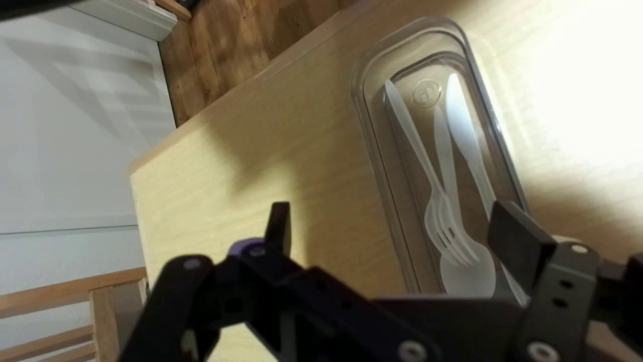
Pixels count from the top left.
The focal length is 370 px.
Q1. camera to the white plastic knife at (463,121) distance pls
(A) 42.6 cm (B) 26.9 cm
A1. B

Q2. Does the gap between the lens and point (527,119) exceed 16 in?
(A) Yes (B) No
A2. B

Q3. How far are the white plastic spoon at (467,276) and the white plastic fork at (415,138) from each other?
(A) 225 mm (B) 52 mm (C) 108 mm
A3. C

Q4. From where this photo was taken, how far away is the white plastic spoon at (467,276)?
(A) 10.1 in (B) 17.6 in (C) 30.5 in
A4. A

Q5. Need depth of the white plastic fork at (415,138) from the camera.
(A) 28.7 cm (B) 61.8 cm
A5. A

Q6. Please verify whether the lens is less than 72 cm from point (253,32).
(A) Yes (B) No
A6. B

